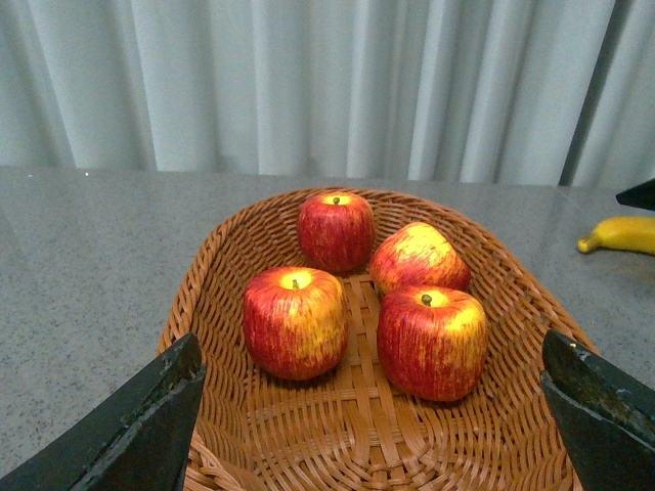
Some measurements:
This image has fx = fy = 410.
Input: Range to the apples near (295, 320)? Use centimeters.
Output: Maybe 23.3 cm.
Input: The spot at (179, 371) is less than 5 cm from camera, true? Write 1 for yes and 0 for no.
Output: 0
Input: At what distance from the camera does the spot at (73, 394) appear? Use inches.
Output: It's 10.7 in away.
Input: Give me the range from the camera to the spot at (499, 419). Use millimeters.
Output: It's 238 mm away.
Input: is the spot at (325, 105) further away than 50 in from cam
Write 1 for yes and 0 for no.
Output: 0
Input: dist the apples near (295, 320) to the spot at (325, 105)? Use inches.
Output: Approximately 19.2 in.
